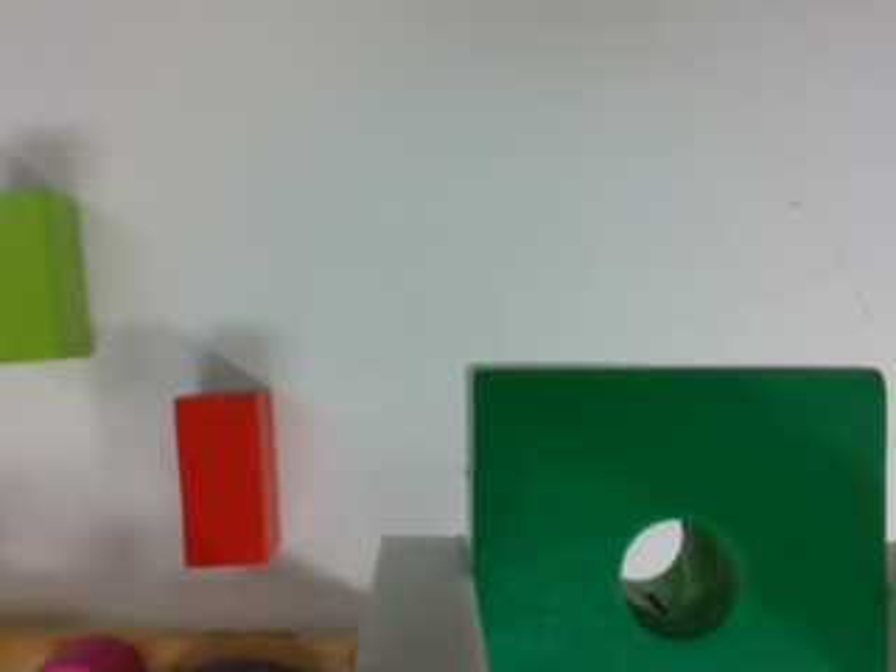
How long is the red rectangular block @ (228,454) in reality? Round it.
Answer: 2 inches
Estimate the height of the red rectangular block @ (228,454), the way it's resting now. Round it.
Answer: 1 inch
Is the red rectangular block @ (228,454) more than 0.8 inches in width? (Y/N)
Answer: Y
